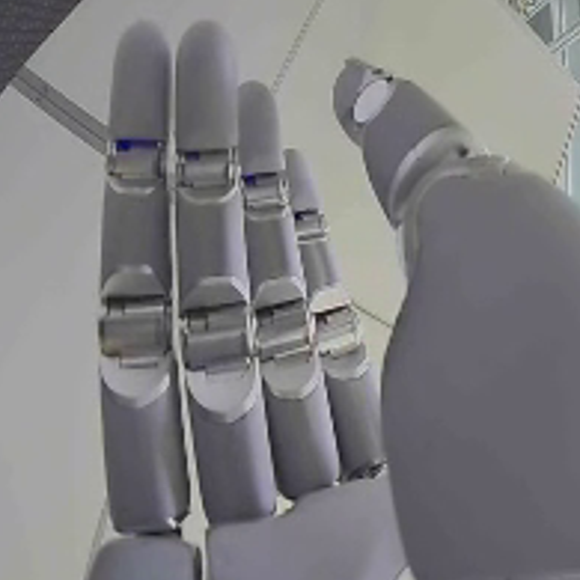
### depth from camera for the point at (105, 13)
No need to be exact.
4 ft

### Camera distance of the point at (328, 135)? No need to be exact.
4 ft

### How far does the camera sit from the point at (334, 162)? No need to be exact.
4 ft

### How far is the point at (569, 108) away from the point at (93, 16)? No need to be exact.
6 ft

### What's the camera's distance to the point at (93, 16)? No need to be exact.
4 ft

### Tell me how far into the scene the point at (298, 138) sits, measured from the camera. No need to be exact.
4 ft

